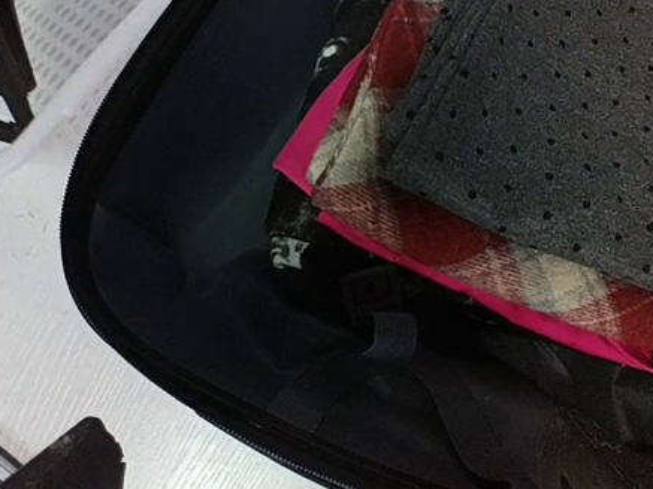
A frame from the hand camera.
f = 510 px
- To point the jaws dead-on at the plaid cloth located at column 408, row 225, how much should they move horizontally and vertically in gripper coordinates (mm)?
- It's 35 millimetres to the right and 27 millimetres down.
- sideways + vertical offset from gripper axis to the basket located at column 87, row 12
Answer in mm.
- To line the gripper up with the basket located at column 87, row 12 in its own frame, it should move 193 millimetres to the left and 58 millimetres up.
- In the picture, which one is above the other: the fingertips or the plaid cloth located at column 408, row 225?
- The plaid cloth located at column 408, row 225 appears above the fingertips in the picture.
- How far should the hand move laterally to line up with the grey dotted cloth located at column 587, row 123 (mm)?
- Close to 135 millimetres to the right.
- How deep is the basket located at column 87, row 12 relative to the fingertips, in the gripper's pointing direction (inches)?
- 12.8 inches.
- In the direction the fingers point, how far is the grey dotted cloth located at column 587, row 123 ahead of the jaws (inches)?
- 6.9 inches or so.
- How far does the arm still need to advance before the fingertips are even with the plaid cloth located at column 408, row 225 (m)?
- About 0.138 metres, forward only.
